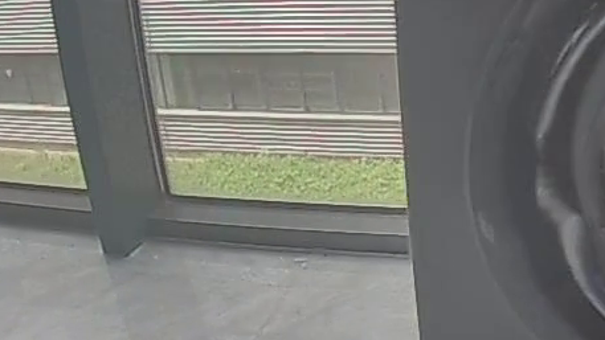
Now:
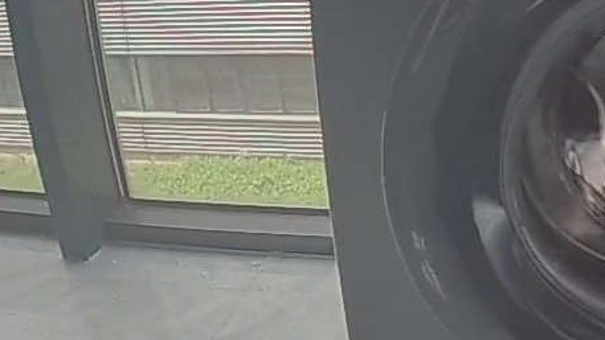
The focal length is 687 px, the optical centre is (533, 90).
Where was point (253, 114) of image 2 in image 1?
[273, 111]
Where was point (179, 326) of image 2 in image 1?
[220, 323]
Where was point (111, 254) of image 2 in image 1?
[152, 251]
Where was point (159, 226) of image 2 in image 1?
[198, 223]
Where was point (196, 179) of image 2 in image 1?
[220, 175]
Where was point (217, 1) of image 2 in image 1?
out of view
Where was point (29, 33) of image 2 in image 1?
[74, 30]
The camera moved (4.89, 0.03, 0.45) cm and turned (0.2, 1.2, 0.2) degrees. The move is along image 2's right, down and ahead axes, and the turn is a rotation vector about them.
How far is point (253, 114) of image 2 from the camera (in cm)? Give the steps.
Match in image 1: (273, 111)
Lens distortion: too large to triangulate
Depth ≈ 123.6 cm
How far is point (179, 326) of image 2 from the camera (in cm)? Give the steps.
Match in image 1: (220, 323)
Lens distortion: too large to triangulate
Depth ≈ 100.9 cm
